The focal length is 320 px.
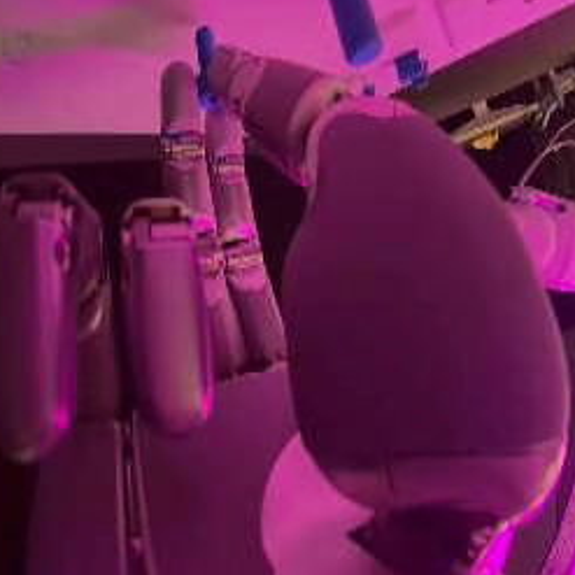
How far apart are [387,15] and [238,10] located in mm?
104

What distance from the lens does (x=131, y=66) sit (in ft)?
0.461

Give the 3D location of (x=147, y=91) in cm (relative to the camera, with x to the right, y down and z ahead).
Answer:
(-9.3, -9.8, 17.3)

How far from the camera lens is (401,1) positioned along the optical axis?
0.149 metres

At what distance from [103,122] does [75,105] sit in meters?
0.035

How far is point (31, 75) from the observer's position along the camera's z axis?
110 millimetres

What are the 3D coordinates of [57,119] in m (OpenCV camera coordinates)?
(-0.154, -0.078, 0.159)

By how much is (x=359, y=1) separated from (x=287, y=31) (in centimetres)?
7.5

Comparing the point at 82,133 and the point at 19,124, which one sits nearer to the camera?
the point at 19,124

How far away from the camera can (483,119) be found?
1297 millimetres

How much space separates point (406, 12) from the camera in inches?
6.35

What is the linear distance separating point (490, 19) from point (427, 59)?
0.223 feet

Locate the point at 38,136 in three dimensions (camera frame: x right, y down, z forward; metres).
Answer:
(-0.186, -0.077, 0.175)

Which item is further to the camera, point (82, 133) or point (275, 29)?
point (82, 133)

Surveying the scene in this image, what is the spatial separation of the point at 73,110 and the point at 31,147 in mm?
65

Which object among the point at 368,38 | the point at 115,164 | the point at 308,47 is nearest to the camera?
the point at 368,38

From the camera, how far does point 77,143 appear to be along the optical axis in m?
0.217

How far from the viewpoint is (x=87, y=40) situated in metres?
0.107

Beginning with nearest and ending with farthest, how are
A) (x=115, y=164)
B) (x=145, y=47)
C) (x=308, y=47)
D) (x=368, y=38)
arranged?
(x=368, y=38), (x=145, y=47), (x=308, y=47), (x=115, y=164)

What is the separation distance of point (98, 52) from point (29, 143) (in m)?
0.114

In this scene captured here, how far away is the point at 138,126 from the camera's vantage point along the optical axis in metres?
0.216

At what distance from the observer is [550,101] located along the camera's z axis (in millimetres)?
920
